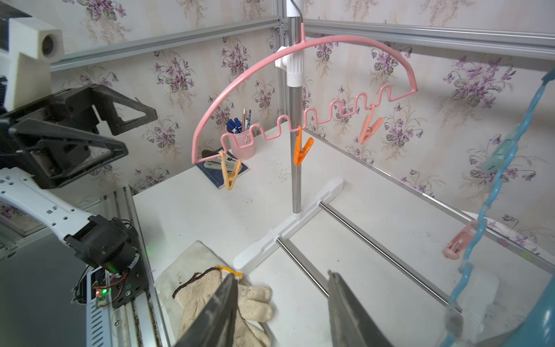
From the look of it, pixel (x=94, y=48) is 20 inches from the camera.
From the look of it, pixel (x=304, y=309) is 16 inches from the camera.
From the look of it, pixel (x=247, y=330) is 14 inches from the camera.
From the look of it, pixel (x=212, y=39) is 27 inches from the camera.
From the look of it, pixel (x=338, y=289) is 3 inches from the camera.
From the look of it, pixel (x=255, y=104) is 36 inches from the camera.
The range from the camera to pixel (x=104, y=324) is 16 inches.
The real-world distance between pixel (x=255, y=104) and pixel (x=212, y=39) is approximately 12 inches.
